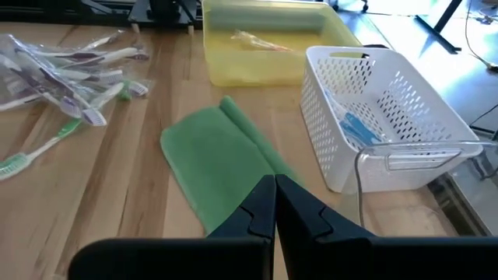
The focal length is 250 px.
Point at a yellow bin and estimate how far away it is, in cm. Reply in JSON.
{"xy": [296, 24], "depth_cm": 52.1}
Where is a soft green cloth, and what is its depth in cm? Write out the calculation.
Position in the image: (220, 154)
Edge pixels: (180, 185), (263, 136)
Size in pixels = √((263 − 180)² + (185 − 136)²) = 96 px
True size ≈ 11.5 cm
Distance = focal length × true size / size in pixels = 250 × 11.5 / 96 = 29.9 cm
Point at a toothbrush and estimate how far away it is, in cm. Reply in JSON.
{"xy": [16, 163], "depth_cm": 26.8}
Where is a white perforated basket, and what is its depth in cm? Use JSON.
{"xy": [379, 88], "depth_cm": 39.4}
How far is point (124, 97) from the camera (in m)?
0.361
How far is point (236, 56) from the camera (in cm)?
36.7
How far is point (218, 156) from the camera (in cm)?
30.4
